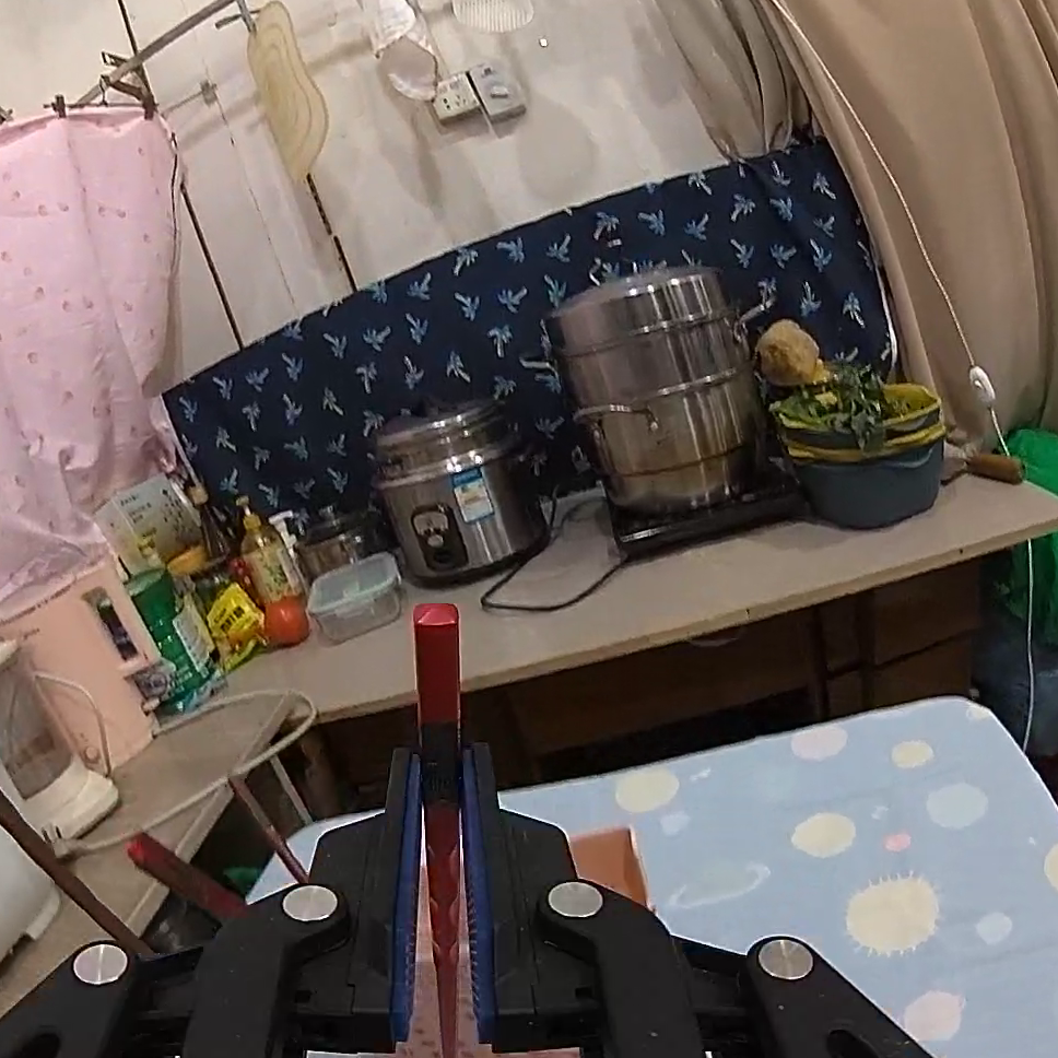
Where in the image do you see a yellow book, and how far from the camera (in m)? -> Not found
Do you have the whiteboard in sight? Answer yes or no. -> No
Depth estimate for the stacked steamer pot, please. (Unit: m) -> 0.809
